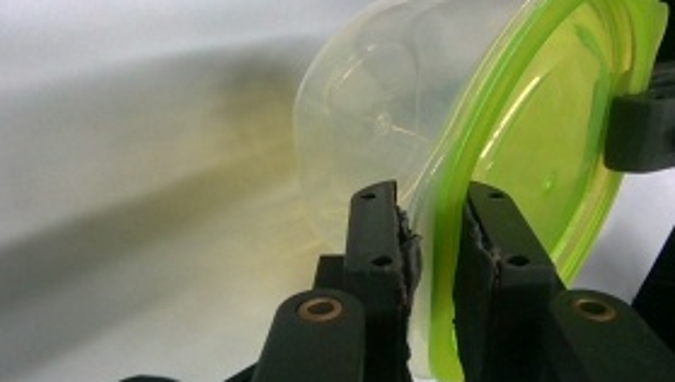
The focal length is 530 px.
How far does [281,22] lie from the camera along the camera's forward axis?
0.21 meters

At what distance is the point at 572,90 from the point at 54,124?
145 mm

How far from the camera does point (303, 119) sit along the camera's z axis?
0.562ft

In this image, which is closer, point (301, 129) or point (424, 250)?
point (424, 250)

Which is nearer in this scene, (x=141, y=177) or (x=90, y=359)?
(x=90, y=359)

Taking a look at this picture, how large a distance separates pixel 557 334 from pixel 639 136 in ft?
0.35

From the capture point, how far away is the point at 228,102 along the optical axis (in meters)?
0.19

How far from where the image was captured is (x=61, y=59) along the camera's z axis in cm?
15.6

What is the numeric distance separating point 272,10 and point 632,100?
13.8cm

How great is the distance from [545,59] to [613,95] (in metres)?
0.04

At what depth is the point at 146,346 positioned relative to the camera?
0.14 meters

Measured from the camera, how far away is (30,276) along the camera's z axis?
0.13m

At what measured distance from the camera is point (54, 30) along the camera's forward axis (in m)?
0.16

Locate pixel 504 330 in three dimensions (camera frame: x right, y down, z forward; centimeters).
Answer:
(2.4, 2.0, 7.4)

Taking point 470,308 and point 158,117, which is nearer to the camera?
point 470,308

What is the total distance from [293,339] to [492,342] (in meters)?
0.03

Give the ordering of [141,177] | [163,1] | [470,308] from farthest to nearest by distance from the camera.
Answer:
[163,1]
[141,177]
[470,308]

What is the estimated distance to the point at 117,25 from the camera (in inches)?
6.71

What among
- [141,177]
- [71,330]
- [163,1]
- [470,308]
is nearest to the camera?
[470,308]

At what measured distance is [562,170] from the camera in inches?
6.34

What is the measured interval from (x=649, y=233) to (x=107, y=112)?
0.38 m

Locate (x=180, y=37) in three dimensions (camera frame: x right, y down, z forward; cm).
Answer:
(-5.3, -5.2, 18.3)

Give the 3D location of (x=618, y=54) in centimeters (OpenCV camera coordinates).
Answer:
(8.2, -4.0, 14.8)
